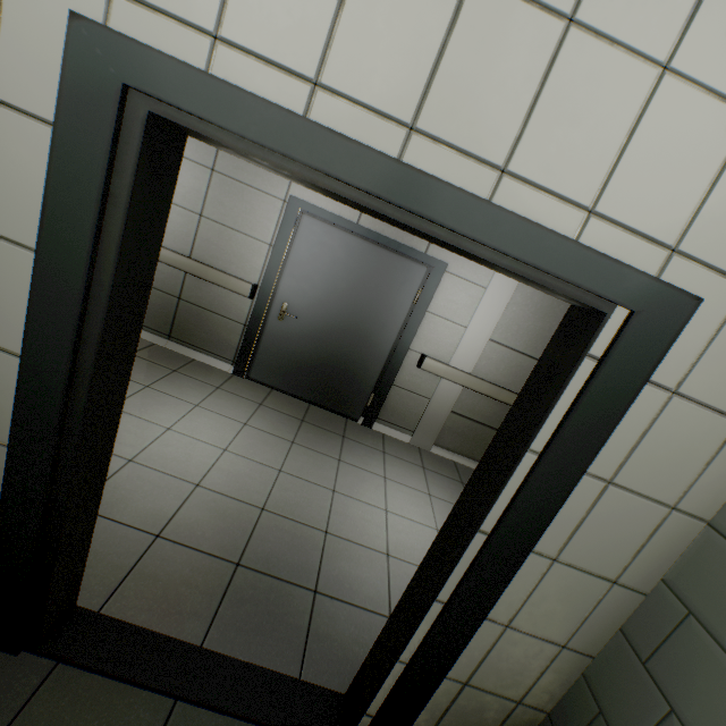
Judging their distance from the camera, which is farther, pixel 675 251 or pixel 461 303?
pixel 461 303

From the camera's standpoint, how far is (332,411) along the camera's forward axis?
4.59 metres

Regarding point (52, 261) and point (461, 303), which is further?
point (461, 303)

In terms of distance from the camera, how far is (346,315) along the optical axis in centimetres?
423

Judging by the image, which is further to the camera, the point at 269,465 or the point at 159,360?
the point at 159,360

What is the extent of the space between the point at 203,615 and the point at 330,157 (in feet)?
7.12

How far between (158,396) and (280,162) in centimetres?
315

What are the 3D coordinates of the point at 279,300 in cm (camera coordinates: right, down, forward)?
(-97, -73, 421)

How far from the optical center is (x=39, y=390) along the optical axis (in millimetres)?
1120

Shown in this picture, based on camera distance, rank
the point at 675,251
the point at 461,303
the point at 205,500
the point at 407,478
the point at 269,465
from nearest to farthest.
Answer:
the point at 675,251, the point at 205,500, the point at 269,465, the point at 407,478, the point at 461,303

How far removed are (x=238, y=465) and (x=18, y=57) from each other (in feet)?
8.70

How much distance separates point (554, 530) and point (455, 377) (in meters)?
3.20

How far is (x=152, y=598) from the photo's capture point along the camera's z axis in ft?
6.02

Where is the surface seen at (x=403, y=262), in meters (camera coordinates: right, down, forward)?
(0.45, -1.12, 4.04)

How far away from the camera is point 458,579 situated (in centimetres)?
129

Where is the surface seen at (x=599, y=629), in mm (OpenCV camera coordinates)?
(867, 975, 1330)

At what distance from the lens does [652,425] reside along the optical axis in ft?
3.61

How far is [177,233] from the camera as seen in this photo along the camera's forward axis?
4059mm

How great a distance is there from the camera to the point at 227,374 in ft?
14.4

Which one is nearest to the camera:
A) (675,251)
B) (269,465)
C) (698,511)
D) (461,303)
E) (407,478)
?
(675,251)

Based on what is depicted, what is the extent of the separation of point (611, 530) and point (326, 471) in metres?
2.53

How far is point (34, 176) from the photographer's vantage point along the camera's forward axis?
38.0 inches

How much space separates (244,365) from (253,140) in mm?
3774
